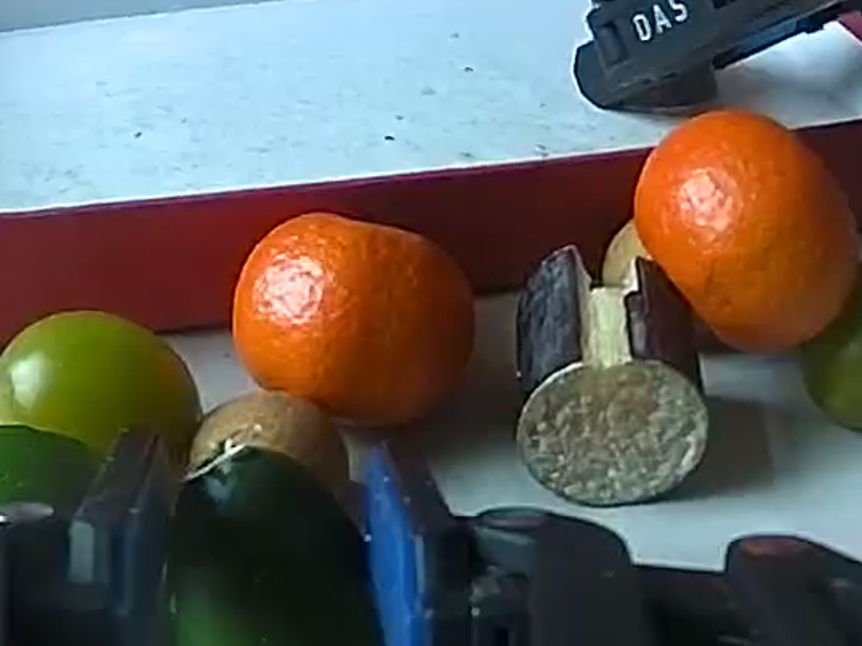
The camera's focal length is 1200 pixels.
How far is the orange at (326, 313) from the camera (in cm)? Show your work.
Actual size ≈ 4.2 cm
Edge pixels: (235, 291), (470, 350)
Size in the image = √((470 − 235)² + (350 − 291)²) = 242 px
Distance = focal length × actual size ÷ size in the image = 1200 × 4.2 ÷ 242 = 20.8 cm
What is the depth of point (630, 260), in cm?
22.9
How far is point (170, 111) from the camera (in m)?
0.333
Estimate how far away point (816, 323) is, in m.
0.195
